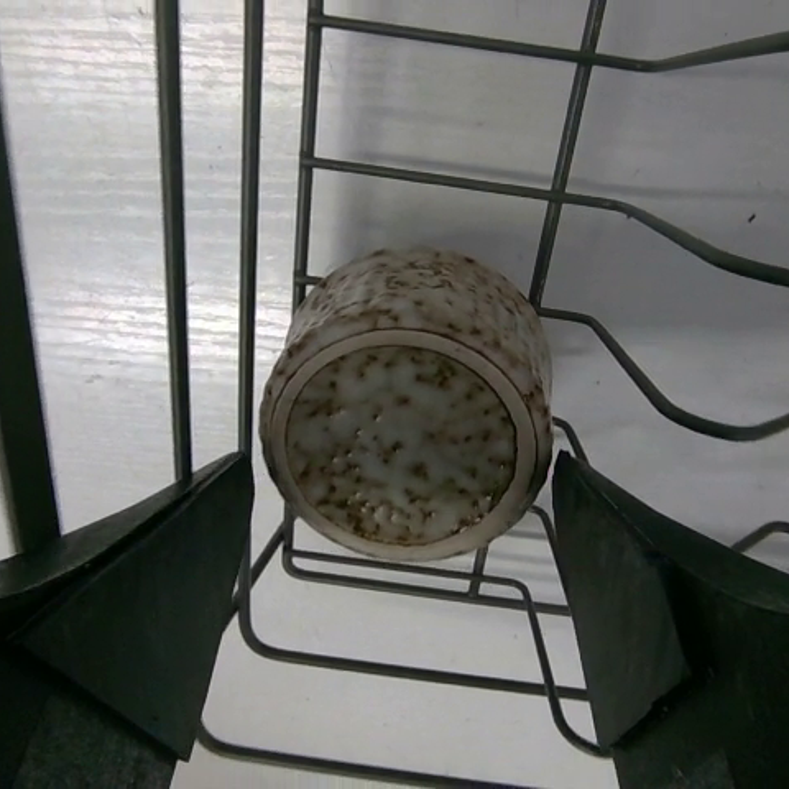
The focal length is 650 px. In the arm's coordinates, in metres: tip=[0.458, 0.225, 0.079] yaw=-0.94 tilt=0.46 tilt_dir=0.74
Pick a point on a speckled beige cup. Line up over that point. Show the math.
Speckled beige cup: at (406, 419)
Where the gripper would land: (398, 471)
Gap right in the image: about 0.003 m
Gap up in the image: about 0.016 m
Image right, in the arm's axes = (cos(yaw), sin(yaw)) = (cos(-0.94), sin(-0.94)) = (0.590, -0.808)
Image up, in the arm's axes = (-sin(yaw), cos(yaw)) = (0.808, 0.590)
Move = gap right * image right + gap up * image up = 0.003 * (0.590, -0.808) + 0.016 * (0.808, 0.590) = (0.015, 0.007) m
Target = tip + move = (0.458, 0.225) + (0.015, 0.007) = (0.473, 0.232) m
Distance to move = sqrt(0.015^2 + 0.007^2) = 0.017 m
Lined up already (within 0.02 m)? 0.017 < 0.02, so yes
